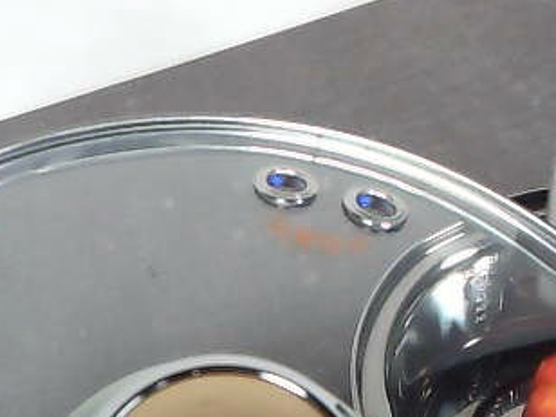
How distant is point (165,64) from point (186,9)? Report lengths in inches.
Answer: 2.5
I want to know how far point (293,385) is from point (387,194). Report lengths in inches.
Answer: 3.5
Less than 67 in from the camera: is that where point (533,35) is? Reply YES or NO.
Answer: YES.
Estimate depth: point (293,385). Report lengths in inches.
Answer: 4.4
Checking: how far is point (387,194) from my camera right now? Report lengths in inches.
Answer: 7.6
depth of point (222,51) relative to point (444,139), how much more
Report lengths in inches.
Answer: 6.5
